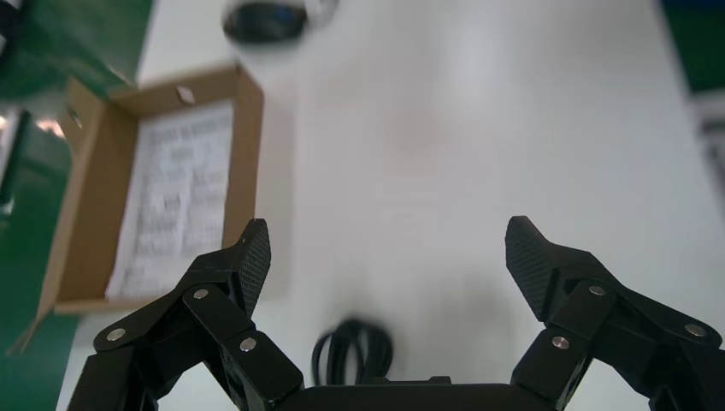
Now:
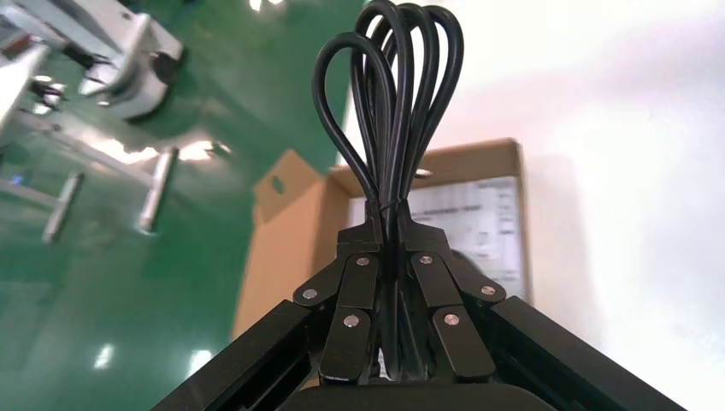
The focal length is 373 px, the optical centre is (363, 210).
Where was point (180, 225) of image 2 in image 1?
[37, 195]
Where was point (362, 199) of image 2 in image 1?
[149, 124]
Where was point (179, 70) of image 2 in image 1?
[22, 20]
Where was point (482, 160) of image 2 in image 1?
[227, 83]
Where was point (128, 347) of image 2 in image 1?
out of view
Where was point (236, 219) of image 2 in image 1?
hidden
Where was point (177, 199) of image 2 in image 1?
[31, 167]
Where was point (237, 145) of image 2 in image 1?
hidden
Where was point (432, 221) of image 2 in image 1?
[196, 136]
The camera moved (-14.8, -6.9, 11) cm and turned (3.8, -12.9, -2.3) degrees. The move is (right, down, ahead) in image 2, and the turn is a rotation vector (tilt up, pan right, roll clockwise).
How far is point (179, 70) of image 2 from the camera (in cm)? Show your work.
Match in image 1: (22, 20)
Lens distortion: small
With the camera's turn undone = (22, 20) rotated by (-3.8, 12.9, 2.3) degrees = (164, 66)
Disparity in x = 164 - 179 = -15 px
Pixels from centre = 164 - 363 = -199 px
Depth = (focal length * move right - pixels from centre * move ahead) / disparity = (373 * (-14.8) - (-199) * 11) / (-15) = (-5520.4 - (-2189)) / (-15) = -3331.4 / (-15) = 222.1 cm
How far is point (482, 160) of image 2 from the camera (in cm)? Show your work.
Match in image 1: (227, 83)
Lens distortion: small
With the camera's turn undone = (227, 83) rotated by (-3.8, 12.9, 2.3) degrees = (322, 112)
Disparity in x = 322 - 482 = -160 px
Pixels from centre = 322 - 363 = -41 px
Depth = (focal length * move right - pixels from centre * move ahead) / disparity = (373 * (-14.8) - (-41) * 11) / (-160) = (-5520.4 - (-451)) / (-160) = -5069.4 / (-160) = 31.7 cm
